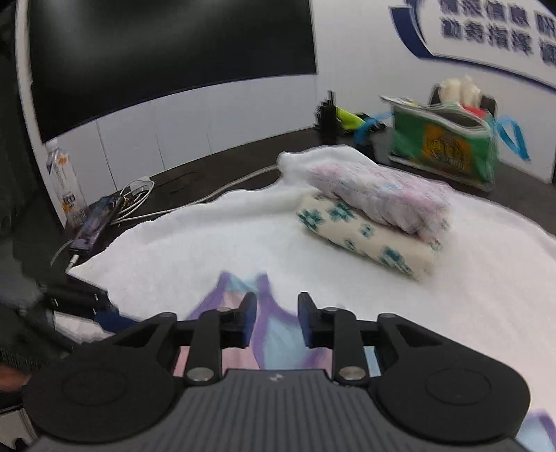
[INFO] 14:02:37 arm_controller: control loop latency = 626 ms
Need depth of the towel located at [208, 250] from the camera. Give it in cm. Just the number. 35.2
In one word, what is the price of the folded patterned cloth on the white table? Unknown
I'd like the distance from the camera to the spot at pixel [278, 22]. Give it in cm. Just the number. 172.5
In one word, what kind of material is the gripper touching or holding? Fabric
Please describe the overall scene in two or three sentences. The photo shows a white table with folded patterned cloths on it and more fabric close to the black gripper in the foreground. A green and red container stands towards the back, and a large dark screen or panel is visible at the upper left. Part of a blue logo or lettering appears on the white wall in the background.
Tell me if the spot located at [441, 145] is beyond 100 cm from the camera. no
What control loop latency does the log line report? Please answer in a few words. 626 ms
